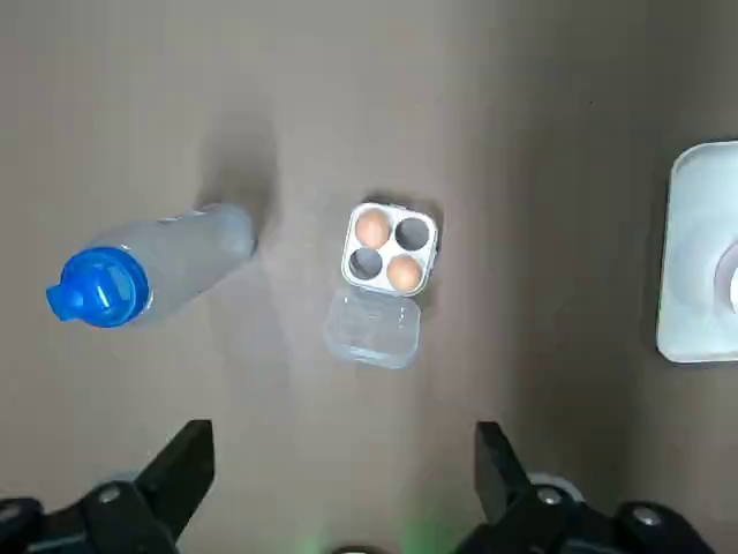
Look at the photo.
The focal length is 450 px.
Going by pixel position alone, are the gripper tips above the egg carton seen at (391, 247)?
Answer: no
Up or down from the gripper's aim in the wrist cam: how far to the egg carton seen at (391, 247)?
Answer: up: 45mm
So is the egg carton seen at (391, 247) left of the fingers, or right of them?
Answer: right
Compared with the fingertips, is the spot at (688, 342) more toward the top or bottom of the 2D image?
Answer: top
